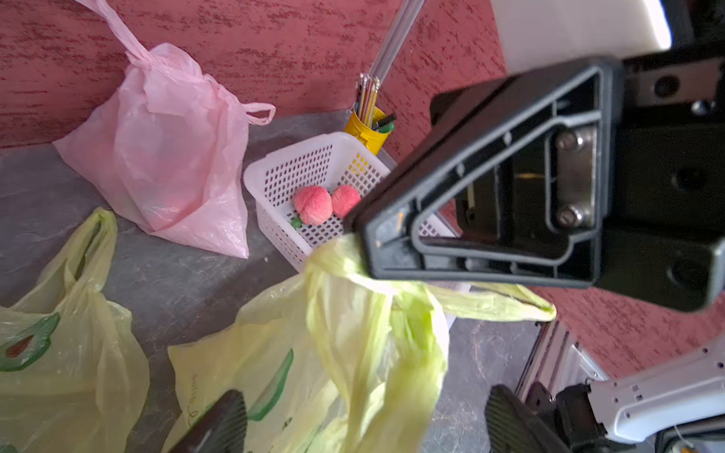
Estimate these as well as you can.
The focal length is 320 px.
The range from the camera to the knotted pink bag located at column 167, row 147 is thirty-nine centimetres.
Looking at the surface at column 42, row 331 and the surface at column 89, row 60, what sits nearer the lens is the surface at column 42, row 331.
Taking the surface at column 558, row 27 as the reference, the surface at column 270, row 190 is farther away by forty-one centimetres.
Measured in 3D, the distance from the surface at column 42, row 331 to the knotted pink bag located at column 167, row 147 is twenty-one centimetres.
The surface at column 12, row 252 lies at a distance from the surface at column 175, row 406 of about twenty-four centimetres.
For the surface at column 175, row 406 versus the surface at column 573, row 262, the deeper object is the surface at column 175, row 406.
The surface at column 12, row 252 lies at roughly thirty-six centimetres from the camera.
